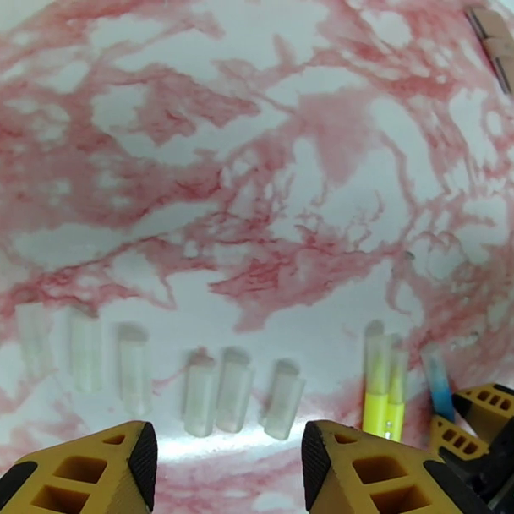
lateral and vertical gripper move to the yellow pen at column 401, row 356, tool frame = Right 4.2in and down 2.5in.
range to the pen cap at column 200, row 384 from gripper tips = 3.6in.
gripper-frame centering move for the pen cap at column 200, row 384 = Left 0.7in and down 2.1in.
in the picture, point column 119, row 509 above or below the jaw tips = Below.
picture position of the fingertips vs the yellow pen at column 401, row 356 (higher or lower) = Lower.
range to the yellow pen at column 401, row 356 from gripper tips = 6.1in.
